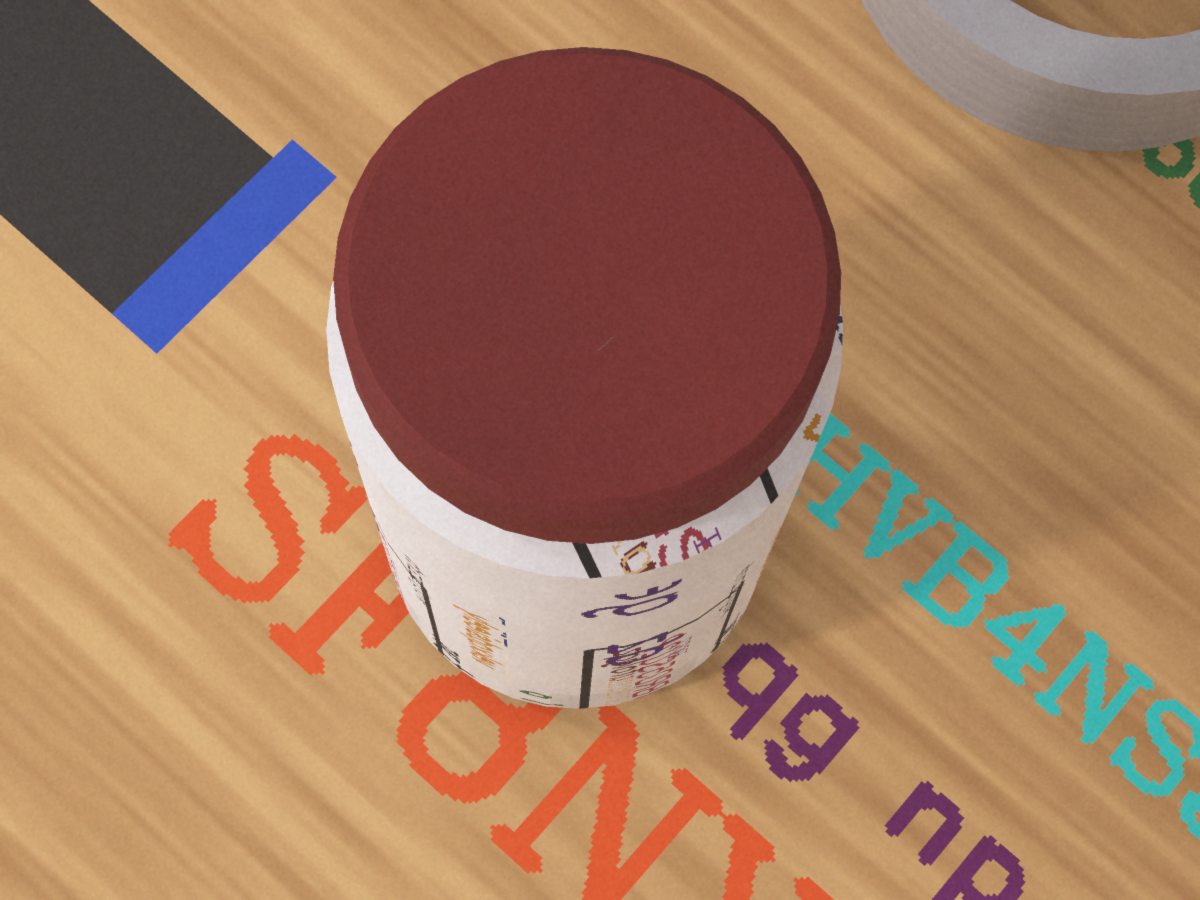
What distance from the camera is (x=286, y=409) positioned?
371 millimetres

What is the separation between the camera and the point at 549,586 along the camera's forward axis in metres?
0.26

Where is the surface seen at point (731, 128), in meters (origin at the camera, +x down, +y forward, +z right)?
(-0.040, 0.253, 0.016)

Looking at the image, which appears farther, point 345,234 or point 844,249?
point 844,249

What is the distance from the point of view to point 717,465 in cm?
24.0

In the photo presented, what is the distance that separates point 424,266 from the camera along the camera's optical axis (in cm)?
24.7

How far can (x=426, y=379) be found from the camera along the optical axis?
0.24 metres

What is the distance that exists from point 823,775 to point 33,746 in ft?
0.45

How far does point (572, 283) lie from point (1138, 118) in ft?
0.56

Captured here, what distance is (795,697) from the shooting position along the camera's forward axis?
1.175 feet

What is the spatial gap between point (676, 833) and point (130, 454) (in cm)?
12.0

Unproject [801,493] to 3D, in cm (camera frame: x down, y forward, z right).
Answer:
(0.8, 36.9, 3.7)

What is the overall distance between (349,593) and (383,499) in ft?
0.31

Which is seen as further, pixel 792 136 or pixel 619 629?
pixel 792 136

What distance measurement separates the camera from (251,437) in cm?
37.0

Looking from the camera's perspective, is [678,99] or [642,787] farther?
[642,787]

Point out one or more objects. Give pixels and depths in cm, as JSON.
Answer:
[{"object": "jar", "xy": [583, 365], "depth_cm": 24.3}]

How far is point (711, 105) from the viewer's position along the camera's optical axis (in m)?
0.25
